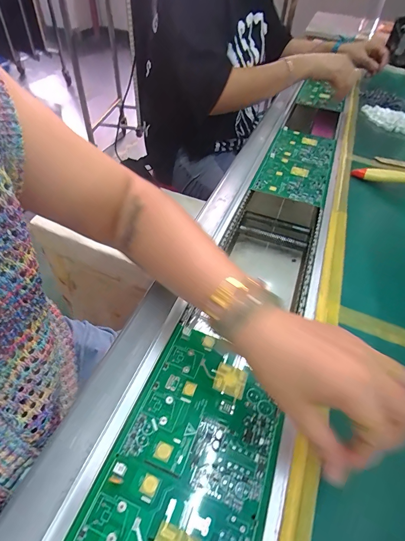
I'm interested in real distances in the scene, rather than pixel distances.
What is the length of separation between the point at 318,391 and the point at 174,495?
0.449ft

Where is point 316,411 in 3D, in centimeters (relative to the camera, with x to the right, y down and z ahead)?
(7.3, 9.0, 19.7)

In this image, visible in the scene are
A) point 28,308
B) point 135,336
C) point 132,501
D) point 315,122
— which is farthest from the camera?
point 315,122

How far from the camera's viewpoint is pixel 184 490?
0.766 feet

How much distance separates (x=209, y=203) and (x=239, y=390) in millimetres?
279

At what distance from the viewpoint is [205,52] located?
718 mm

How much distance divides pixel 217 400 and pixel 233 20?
3.066 feet

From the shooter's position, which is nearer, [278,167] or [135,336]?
[135,336]

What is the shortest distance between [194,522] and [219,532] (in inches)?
0.71

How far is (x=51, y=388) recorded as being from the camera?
27.3 cm

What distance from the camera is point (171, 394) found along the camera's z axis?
0.28 metres

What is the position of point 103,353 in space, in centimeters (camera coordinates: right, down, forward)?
(-14.2, 11.9, 44.3)

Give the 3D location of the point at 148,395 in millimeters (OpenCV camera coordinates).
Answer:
(-49, 113, 280)

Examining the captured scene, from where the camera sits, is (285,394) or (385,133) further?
(385,133)

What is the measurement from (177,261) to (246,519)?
0.20 m

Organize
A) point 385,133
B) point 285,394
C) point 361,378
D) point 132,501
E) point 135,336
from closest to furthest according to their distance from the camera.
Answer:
point 361,378, point 285,394, point 132,501, point 135,336, point 385,133

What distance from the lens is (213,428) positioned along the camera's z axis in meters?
0.26

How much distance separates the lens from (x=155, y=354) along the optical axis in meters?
0.30

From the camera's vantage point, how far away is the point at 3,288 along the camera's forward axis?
0.774 ft

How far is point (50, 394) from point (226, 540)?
0.589ft

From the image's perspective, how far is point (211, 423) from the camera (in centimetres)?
26.5

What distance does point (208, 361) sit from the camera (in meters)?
0.30

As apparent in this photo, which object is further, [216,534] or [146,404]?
[146,404]
